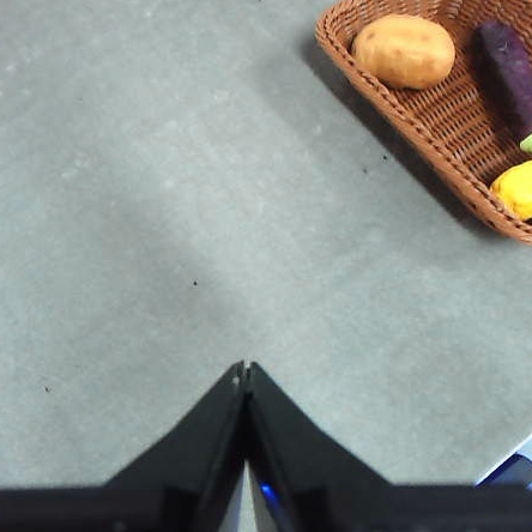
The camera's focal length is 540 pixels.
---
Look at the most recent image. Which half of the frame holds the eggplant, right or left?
Right.
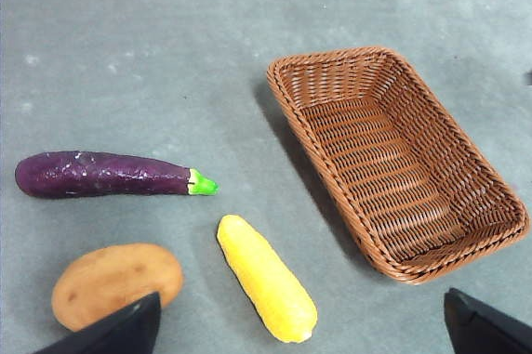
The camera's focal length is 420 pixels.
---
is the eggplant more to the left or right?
Left.
